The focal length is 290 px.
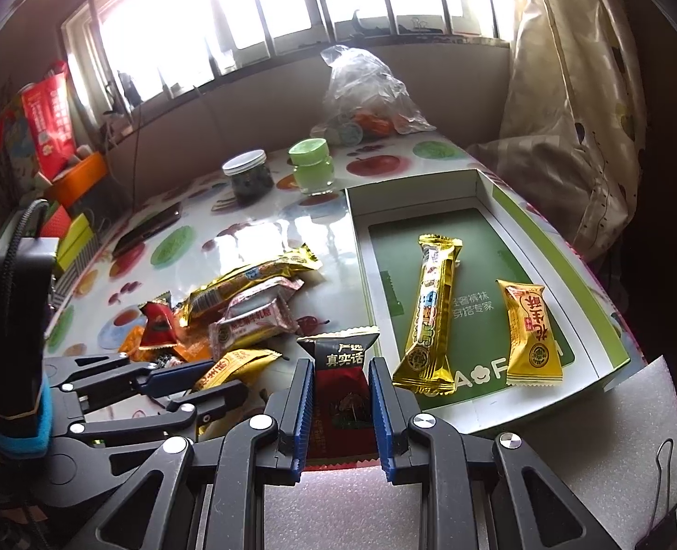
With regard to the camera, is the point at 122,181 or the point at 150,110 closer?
the point at 150,110

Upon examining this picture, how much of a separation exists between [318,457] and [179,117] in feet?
2.443

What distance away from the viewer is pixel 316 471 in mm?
127

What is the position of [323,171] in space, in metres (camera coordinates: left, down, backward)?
(0.020, -0.136, -0.359)

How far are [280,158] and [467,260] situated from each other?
1.470 feet

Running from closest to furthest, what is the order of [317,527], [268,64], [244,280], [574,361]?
1. [317,527]
2. [574,361]
3. [244,280]
4. [268,64]

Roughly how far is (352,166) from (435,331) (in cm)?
33.5

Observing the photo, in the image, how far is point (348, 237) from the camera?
0.281m

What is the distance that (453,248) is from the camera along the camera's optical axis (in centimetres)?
20.8

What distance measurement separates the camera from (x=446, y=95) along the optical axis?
0.547 metres

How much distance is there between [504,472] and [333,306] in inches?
6.99

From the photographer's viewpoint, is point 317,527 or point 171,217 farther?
point 171,217

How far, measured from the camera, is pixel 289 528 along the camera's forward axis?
0.103 meters

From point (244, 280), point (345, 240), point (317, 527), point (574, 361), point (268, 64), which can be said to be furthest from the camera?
point (268, 64)

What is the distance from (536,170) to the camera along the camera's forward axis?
1.499ft

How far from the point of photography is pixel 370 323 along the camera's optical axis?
192 millimetres

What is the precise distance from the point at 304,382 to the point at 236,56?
0.727 m

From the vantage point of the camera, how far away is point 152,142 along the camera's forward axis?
0.560 metres

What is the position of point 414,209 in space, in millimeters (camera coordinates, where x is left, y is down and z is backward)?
(-79, -69, -288)

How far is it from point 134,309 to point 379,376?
12.46 inches

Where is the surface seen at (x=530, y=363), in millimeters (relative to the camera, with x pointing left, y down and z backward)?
(-113, 50, -134)

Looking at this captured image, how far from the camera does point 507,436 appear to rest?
0.203ft

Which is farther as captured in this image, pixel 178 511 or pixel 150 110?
pixel 150 110
